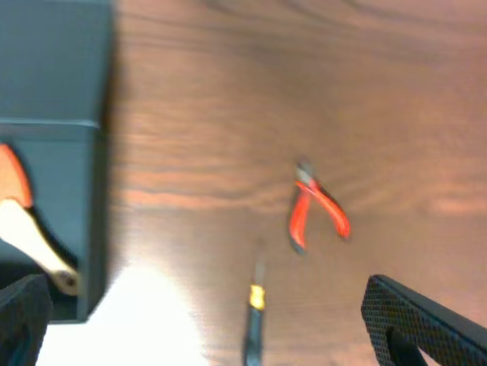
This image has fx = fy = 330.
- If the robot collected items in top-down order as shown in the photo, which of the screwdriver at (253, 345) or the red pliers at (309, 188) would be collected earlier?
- The red pliers
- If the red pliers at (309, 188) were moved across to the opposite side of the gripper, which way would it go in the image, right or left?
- Left
